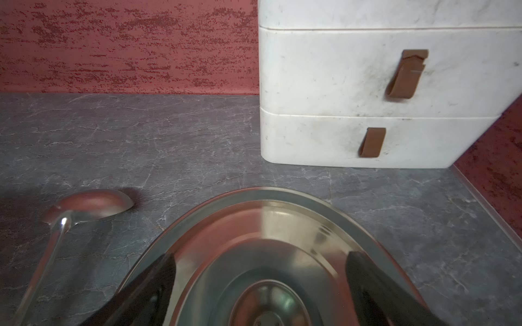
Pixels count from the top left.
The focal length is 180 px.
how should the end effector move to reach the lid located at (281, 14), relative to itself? 1.8 centimeters right; 12.1 centimeters up; 12.5 centimeters forward
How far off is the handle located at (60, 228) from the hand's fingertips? 24.4 centimeters
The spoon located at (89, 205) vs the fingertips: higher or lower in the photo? Higher
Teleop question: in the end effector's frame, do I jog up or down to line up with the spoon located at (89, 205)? Down
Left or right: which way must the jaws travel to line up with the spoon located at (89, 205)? Left
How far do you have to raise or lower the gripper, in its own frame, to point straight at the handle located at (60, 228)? 6.6 centimeters down
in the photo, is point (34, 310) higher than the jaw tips No
